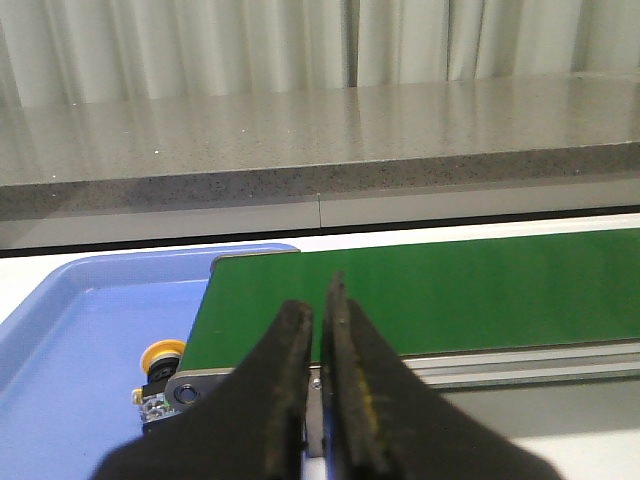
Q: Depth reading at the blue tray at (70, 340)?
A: 0.453 m
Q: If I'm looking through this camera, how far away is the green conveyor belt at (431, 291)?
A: 0.369 m
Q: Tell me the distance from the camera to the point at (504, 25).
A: 1.095 m
